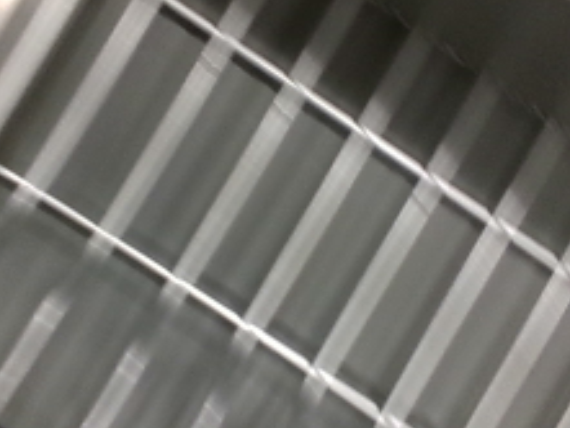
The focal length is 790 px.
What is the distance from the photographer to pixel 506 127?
313mm

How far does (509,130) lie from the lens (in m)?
0.313

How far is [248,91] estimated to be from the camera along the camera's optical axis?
304 millimetres

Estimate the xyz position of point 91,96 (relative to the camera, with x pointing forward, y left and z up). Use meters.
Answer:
(0.291, 0.072, 0.043)

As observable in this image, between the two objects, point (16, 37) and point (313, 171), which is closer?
point (16, 37)

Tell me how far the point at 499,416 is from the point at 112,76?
0.199 m

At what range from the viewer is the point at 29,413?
296 millimetres

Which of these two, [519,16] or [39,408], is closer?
[519,16]

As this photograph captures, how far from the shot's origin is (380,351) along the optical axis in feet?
1.016

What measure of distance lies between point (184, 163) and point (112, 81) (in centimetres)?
4.1

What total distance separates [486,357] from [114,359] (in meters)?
0.145

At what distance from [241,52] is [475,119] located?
95 mm

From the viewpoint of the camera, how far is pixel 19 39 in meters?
0.254

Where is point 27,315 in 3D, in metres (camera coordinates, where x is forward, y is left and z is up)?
(0.296, 0.098, -0.039)

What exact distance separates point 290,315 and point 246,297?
0.019 metres

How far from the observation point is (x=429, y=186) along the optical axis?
0.311 metres

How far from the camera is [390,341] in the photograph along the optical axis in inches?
12.21

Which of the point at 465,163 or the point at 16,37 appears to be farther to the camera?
the point at 465,163

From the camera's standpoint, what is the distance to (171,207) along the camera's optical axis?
11.84 inches

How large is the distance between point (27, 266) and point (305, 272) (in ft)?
0.349

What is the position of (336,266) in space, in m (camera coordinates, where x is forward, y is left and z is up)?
(0.309, -0.020, -0.021)
